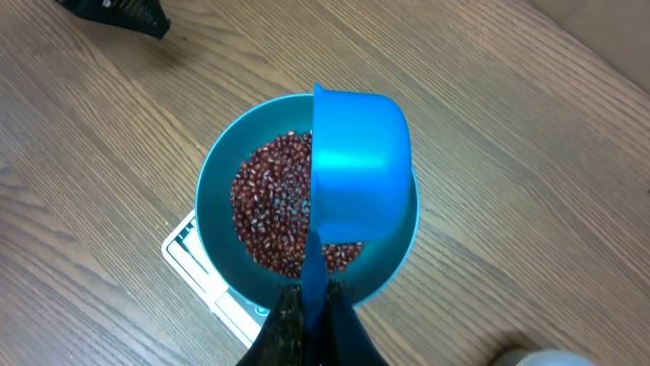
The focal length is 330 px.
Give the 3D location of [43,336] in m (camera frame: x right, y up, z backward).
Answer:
(-0.287, -0.159, -0.336)

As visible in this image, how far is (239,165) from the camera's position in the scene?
28.9 cm

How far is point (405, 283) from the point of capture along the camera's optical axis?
13.13 inches

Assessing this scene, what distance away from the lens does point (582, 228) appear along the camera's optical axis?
336mm

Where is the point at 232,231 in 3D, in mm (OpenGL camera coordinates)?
(-77, -42, -281)

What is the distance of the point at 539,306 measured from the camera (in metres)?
0.33

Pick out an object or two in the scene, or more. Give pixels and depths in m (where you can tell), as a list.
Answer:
- beans [263, 207]: 0.288 m
- scoop [362, 162]
- scale [193, 253]: 0.327 m
- bowl [208, 203]: 0.259 m

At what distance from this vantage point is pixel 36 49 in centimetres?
37.8

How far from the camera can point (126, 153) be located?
0.36 metres

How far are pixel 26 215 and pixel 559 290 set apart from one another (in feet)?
1.85

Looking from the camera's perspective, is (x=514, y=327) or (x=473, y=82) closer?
(x=514, y=327)

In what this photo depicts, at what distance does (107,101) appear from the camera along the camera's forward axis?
0.37m

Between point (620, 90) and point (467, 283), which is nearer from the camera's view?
point (467, 283)

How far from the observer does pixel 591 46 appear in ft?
1.19

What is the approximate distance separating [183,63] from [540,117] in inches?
15.71

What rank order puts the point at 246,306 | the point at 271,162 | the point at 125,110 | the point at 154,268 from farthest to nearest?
the point at 125,110 > the point at 154,268 > the point at 246,306 > the point at 271,162

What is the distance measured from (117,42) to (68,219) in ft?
0.68

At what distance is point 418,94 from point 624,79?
22.4cm
